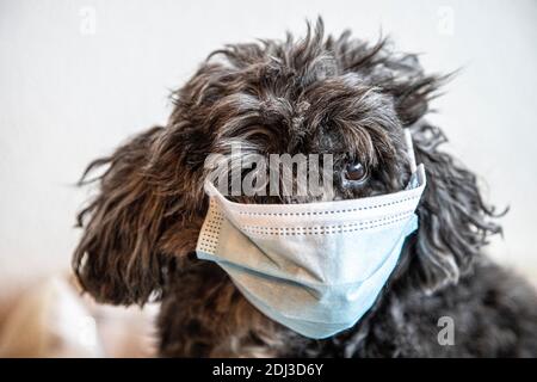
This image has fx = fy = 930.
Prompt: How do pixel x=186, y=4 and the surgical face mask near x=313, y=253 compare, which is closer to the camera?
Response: the surgical face mask near x=313, y=253

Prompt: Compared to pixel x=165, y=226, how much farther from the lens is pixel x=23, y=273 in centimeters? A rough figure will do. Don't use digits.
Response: fourteen centimetres

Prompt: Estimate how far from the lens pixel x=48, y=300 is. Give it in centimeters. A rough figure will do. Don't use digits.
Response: eighty centimetres

